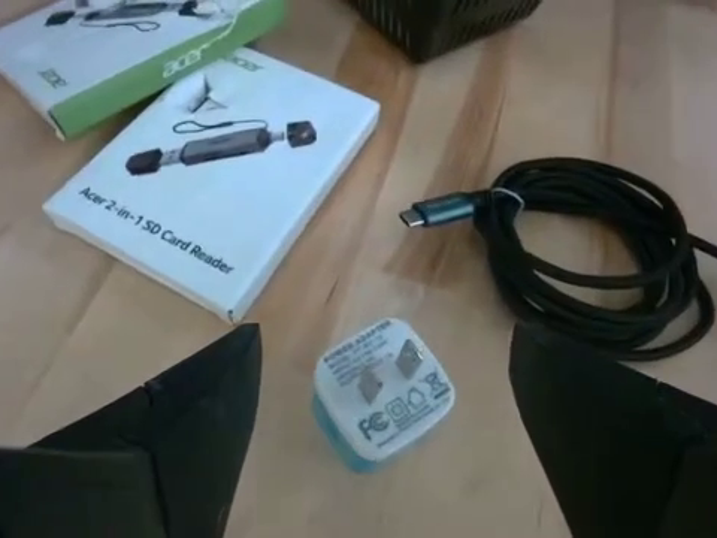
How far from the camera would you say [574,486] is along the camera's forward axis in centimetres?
8.4

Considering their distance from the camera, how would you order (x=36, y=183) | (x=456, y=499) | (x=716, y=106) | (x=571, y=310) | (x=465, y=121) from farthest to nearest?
(x=716, y=106), (x=465, y=121), (x=36, y=183), (x=571, y=310), (x=456, y=499)

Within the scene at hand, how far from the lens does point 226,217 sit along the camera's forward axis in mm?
182

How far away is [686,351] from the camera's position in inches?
7.35

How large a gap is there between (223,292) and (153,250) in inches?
1.23

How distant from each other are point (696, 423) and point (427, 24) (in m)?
0.213

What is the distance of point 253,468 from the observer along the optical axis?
0.505 ft

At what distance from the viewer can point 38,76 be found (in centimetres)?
19.4

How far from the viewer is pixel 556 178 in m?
0.208

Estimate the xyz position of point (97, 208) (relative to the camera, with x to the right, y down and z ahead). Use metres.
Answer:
(-0.097, -0.023, 0.179)

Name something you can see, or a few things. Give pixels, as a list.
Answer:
- black cable coil (608,256)

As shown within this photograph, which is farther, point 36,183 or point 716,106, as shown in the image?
point 716,106

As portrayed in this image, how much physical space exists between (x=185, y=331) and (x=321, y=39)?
0.172 m

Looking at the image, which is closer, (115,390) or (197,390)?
(197,390)

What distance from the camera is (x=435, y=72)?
0.824 feet

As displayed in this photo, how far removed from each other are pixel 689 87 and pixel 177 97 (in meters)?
0.265

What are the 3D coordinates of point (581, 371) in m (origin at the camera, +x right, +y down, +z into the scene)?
(0.037, 0.017, 0.082)

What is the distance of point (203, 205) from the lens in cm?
18.3
